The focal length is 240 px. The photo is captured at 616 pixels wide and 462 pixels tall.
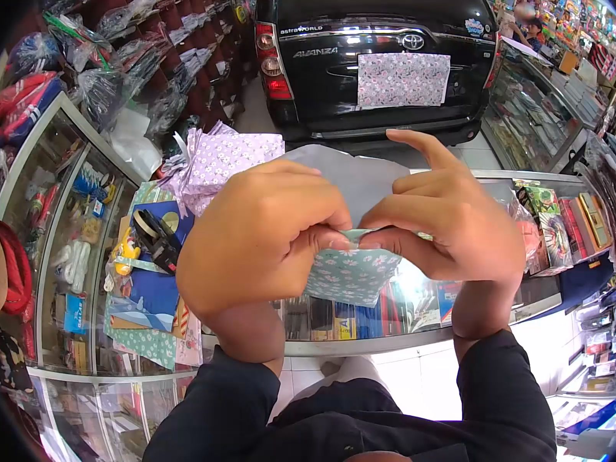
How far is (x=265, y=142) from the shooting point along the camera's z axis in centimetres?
34.9

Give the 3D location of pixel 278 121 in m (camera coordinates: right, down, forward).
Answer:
(-0.176, -0.622, 1.243)

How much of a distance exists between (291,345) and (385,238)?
0.311m

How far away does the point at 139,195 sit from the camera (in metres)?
0.607

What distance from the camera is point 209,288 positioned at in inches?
5.57

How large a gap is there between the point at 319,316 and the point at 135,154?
3.105 feet

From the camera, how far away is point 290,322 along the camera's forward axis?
607 mm

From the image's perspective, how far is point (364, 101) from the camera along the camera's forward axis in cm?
103.2

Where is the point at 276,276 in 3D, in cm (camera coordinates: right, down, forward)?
(-1.9, 2.8, 14.2)

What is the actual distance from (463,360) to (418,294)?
29.9 centimetres

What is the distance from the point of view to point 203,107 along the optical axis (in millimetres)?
1433

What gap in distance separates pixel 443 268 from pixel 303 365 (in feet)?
4.527

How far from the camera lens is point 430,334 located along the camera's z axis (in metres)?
0.351

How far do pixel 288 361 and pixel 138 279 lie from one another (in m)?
1.093

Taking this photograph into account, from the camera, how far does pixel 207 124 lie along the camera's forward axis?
1528 millimetres

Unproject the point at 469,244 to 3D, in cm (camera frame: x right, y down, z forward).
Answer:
(9.7, 0.9, 11.8)

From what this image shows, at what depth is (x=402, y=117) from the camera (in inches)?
61.47
